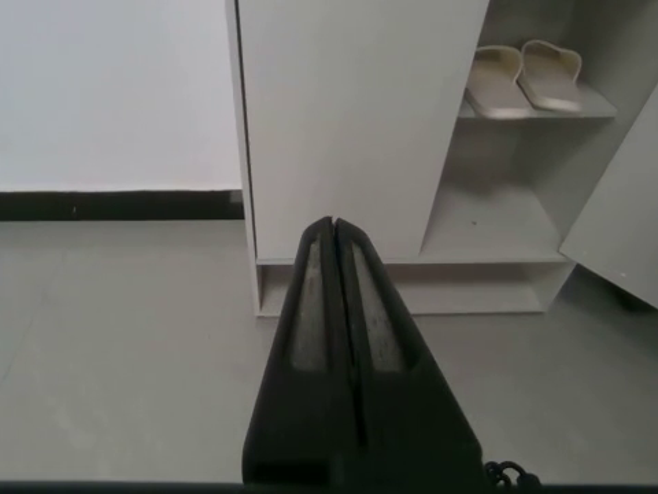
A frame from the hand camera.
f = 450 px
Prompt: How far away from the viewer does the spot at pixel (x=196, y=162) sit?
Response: 80.9 cm

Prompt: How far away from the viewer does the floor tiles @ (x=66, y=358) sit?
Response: 66.1 cm

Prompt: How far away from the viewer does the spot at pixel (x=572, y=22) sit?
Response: 68.7 cm

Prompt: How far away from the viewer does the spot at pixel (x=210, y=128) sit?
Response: 76.7 cm

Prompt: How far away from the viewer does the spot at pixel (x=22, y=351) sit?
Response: 66.6 cm

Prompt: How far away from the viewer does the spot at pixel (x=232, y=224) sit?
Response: 88.2 cm

